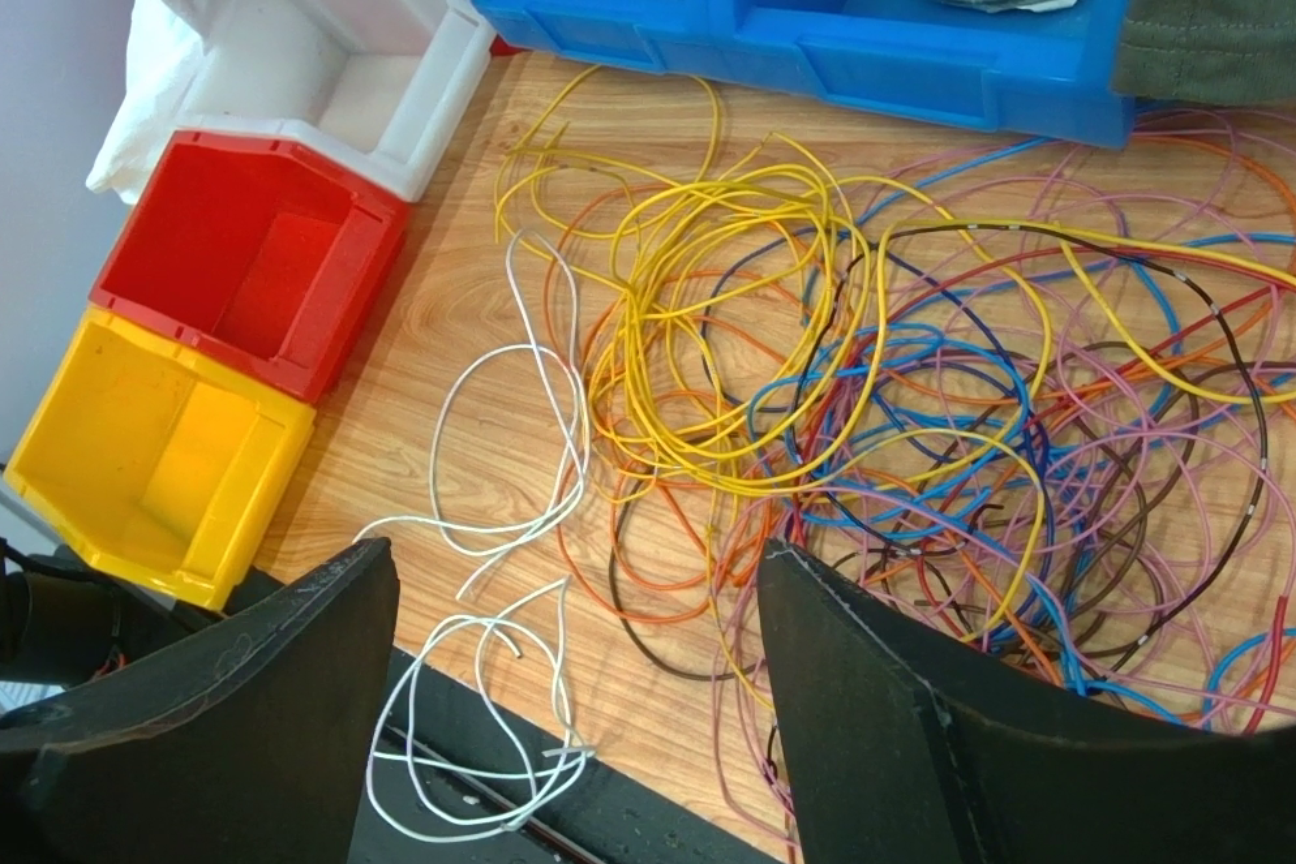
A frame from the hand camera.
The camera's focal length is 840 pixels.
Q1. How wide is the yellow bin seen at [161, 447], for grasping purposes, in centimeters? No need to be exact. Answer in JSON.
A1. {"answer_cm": 12}

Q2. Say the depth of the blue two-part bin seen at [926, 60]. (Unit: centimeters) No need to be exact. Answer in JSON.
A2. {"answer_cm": 28}

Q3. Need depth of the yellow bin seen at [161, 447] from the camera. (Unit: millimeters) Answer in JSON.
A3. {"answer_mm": 558}

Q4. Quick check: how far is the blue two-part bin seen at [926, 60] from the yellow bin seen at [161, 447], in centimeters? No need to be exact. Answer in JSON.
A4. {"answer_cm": 50}

